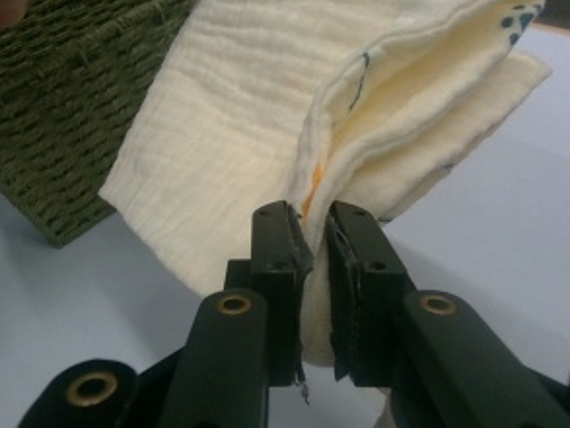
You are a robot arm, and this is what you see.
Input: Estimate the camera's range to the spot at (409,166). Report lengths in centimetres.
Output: 12.8 centimetres from the camera.
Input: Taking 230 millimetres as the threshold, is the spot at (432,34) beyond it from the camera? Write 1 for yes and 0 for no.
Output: 0
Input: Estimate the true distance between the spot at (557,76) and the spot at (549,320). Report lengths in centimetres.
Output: Looks like 21.0 centimetres.
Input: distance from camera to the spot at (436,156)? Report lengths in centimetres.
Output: Depth: 13.0 centimetres.
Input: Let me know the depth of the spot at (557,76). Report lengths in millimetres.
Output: That's 326 millimetres.
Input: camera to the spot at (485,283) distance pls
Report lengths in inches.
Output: 9.0 inches.
